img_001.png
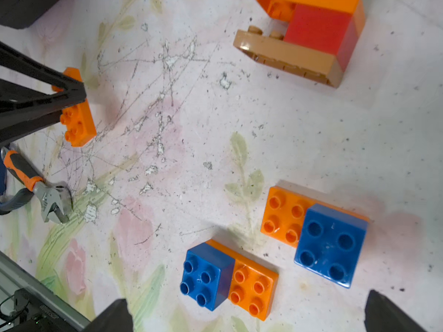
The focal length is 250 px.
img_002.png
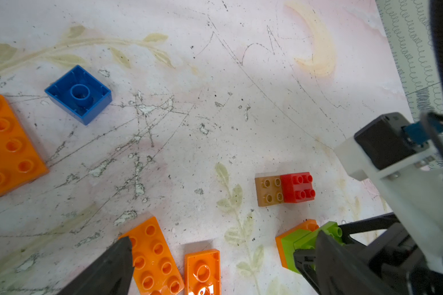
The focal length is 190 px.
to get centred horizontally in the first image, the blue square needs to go left.
